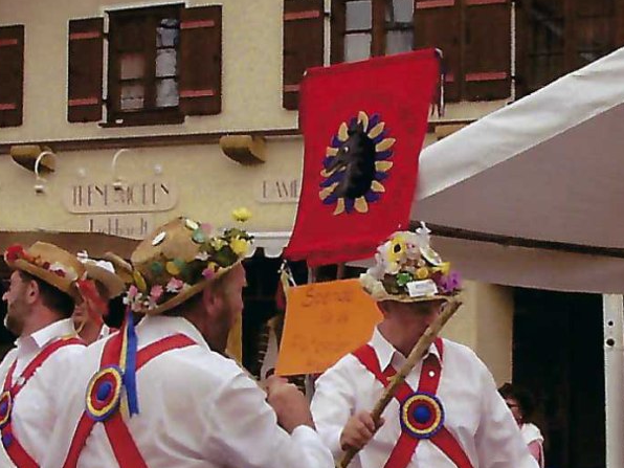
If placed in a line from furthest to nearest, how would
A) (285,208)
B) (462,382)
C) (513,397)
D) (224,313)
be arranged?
(285,208) → (513,397) → (462,382) → (224,313)

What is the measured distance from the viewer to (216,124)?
21.8m

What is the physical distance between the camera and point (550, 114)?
26.5 ft

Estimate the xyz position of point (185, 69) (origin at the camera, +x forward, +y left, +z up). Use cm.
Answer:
(2199, 136, 177)

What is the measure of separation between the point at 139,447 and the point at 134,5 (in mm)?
17534

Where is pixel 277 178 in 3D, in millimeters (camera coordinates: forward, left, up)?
(21379, 356, 578)

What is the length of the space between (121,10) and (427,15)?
3.85 metres

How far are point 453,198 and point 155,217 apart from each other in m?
13.4

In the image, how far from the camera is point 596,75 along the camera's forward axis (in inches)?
316

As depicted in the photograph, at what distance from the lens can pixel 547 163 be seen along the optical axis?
28.9 ft

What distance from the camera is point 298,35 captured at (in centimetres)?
2125

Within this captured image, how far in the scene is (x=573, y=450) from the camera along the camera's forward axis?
22.9 metres

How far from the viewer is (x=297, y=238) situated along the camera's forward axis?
735 centimetres

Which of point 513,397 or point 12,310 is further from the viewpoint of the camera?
point 513,397

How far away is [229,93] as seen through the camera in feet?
71.5

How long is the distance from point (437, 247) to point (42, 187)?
45.7 feet

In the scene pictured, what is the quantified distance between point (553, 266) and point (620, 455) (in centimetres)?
234

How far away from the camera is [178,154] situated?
2208cm

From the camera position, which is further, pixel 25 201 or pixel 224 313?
pixel 25 201

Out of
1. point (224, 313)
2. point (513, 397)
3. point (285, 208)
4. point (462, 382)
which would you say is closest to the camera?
point (224, 313)

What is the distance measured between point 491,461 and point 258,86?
567 inches

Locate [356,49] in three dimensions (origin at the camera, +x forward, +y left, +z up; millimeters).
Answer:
(21236, -457, 1904)
